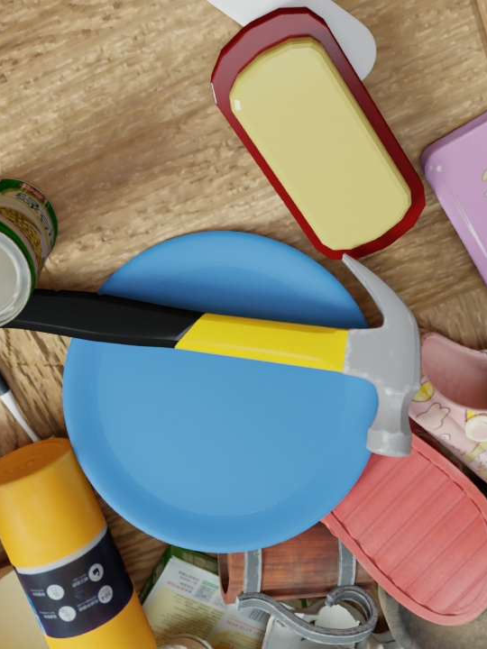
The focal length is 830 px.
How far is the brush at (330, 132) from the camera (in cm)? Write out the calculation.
Edge pixels: (246, 23), (386, 246)
Actual size across the view: about 17.1 cm
Size in pixels = sqrt((386 - 246)^2 + (246 - 23)^2) = 263 px
Depth = focal length * actual size / size in pixels = 830 * 17.1 / 263 = 54.0 cm
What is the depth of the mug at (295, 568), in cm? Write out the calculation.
Edge pixels: (220, 580), (370, 577)
Actual size across the view: about 11.6 cm
Size in pixels = sqrt((370 - 220)^2 + (580 - 577)^2) = 150 px
Depth = focal length * actual size / size in pixels = 830 * 11.6 / 150 = 64.2 cm
